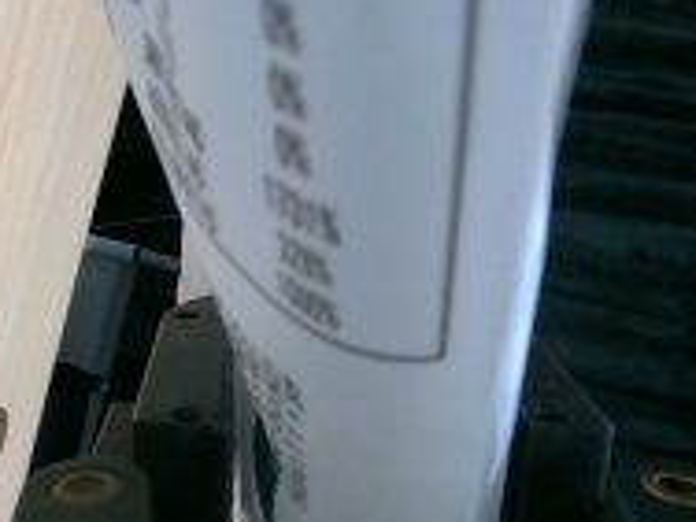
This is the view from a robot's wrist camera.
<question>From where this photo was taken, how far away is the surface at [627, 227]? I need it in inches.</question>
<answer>90.1 inches, roughly.</answer>
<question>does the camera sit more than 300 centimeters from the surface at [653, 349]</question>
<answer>nope</answer>
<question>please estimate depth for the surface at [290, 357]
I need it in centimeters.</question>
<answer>About 7.1 centimeters.</answer>
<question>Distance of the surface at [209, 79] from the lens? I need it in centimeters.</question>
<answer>I'd say 5.7 centimeters.</answer>
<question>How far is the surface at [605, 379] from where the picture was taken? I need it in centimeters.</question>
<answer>Its depth is about 229.5 centimeters.</answer>
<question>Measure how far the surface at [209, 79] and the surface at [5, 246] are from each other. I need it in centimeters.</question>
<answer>Straight line: 36.3 centimeters.</answer>
